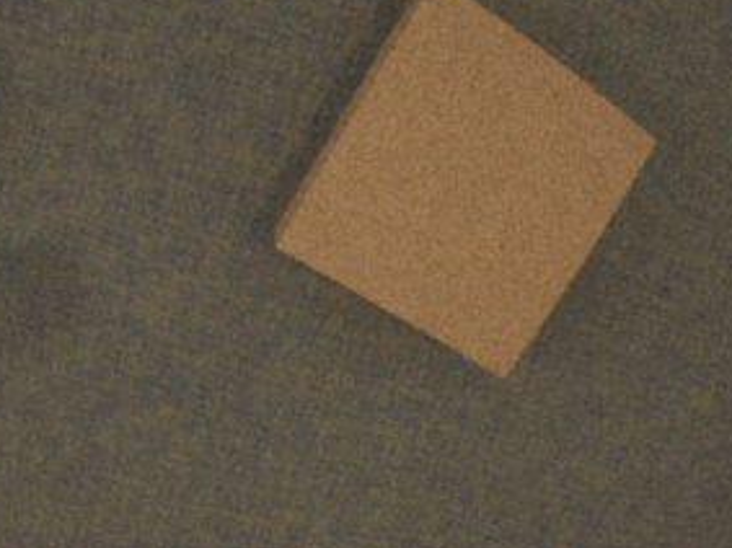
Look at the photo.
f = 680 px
> How far is the box seen at (464, 179) from me, looking through this camera? Roughly is fine.
0.27 metres
> How far is point (337, 546) from me, looking through this camera? Roughly is fine.
0.35 metres
> How far is point (720, 184) from me, looking through this camera? Roughly is fine.
0.32 metres
> How far is point (347, 270) from me, looking through this camera? Roughly is fine.
0.27 metres
> How far is point (358, 140) from me, looking through this camera? Roughly is fine.
0.26 metres
> How far is point (373, 500) from me, looking through this camera? Roughly is fine.
0.34 metres
> From this vantage point, how far off is point (21, 533)? Roughly is fine.
0.32 metres
> Please give distance of the box seen at (464, 179) from point (611, 1). Roughly is fine.
0.12 metres
